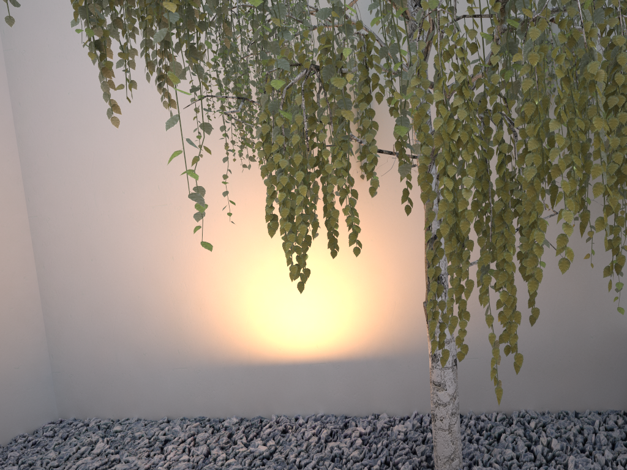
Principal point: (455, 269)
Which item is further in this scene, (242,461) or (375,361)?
(375,361)

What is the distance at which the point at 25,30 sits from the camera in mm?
2686

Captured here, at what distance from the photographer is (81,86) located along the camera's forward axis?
268 cm

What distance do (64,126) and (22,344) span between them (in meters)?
1.18

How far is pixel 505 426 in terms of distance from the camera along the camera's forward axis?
2.42 meters

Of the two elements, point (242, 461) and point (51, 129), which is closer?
point (242, 461)

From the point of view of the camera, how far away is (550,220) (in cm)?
239

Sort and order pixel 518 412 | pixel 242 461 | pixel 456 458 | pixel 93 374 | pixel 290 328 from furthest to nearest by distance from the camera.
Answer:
pixel 93 374 → pixel 290 328 → pixel 518 412 → pixel 242 461 → pixel 456 458

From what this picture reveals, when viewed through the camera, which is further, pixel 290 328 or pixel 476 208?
pixel 290 328

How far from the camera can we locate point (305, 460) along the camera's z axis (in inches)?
85.4

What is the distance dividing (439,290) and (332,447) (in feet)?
4.87

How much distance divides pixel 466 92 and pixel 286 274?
2028mm

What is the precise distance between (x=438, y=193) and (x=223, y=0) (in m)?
0.71

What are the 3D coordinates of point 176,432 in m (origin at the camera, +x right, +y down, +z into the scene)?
(-1.42, 0.83, 2.63)

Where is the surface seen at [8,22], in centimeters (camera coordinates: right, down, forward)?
(-81, -44, 91)

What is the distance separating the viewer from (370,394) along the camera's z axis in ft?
8.64

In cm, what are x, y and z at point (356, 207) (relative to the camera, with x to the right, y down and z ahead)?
(-51, -30, 253)

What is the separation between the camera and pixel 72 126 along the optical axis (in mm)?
2710

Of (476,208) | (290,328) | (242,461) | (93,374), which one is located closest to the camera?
(476,208)

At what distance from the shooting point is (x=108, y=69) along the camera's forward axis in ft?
3.57

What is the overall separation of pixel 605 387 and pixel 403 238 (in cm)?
121

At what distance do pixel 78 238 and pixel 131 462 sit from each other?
1.30 metres

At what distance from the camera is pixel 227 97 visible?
1.34 m
